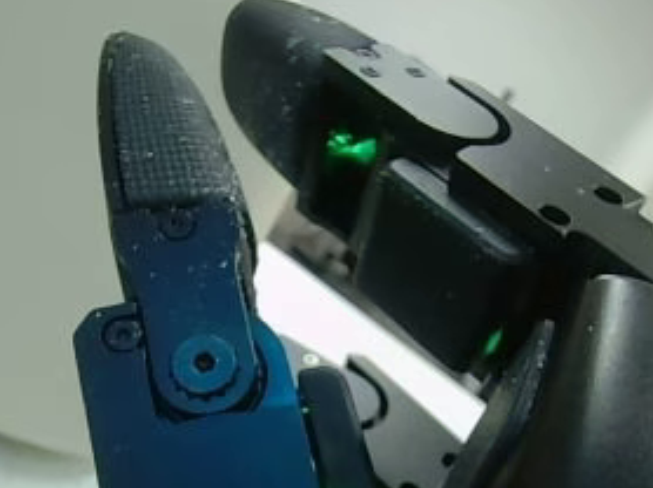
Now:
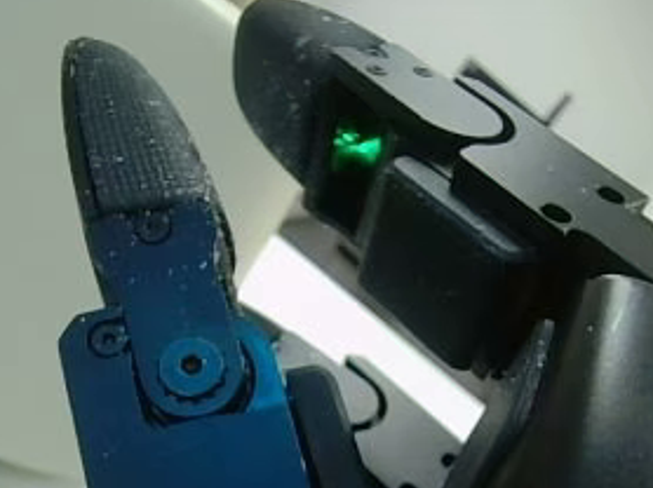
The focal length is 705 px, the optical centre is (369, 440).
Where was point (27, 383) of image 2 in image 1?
[46, 359]
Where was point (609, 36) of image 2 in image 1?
[546, 32]
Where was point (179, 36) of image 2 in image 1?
out of view
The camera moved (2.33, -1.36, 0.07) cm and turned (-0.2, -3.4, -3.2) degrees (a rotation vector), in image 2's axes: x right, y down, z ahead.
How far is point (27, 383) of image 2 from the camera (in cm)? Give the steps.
Match in image 1: (46, 359)
Lens distortion: small
With the camera's turn undone = (46, 359) rotated by (0.2, 3.4, 3.2) degrees = (100, 342)
Parallax in x = 100 − 27 = 73 px
Pixels from centre = 100 − 369 = -269 px
Depth = (focal length × move right − pixels from centre × move ahead) ÷ parallax = (705 × 2.33 − (-269) × 0.07) ÷ 73 = (1642.65 − (-18.83)) ÷ 73 = 1661.48 ÷ 73 = 22.8 cm
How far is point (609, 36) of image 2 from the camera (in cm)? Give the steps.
Match in image 1: (546, 32)
Lens distortion: small
With the camera's turn undone = (546, 32) rotated by (0.2, 3.4, 3.2) degrees = (615, 33)
Parallax in x = 615 − 609 = 6 px, too small to triangulate
Depth by eye ≈ 314.2 cm
